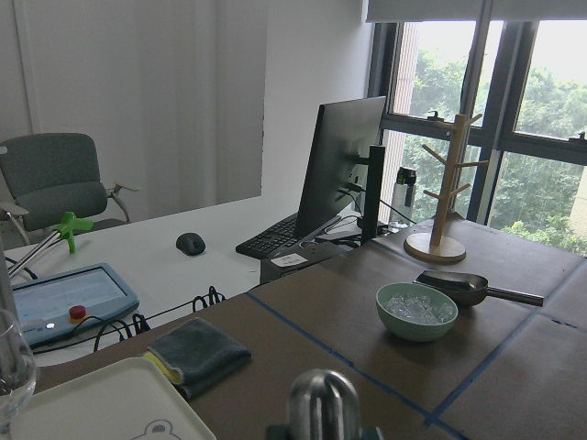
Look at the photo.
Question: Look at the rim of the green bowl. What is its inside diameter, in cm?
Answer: 12.7 centimetres

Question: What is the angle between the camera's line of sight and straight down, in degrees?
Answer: 69 degrees

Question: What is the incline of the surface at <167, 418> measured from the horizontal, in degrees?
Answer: 1 degree

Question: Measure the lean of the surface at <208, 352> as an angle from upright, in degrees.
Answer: 86 degrees

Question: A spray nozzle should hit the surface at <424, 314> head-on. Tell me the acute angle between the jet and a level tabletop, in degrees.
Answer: 82 degrees

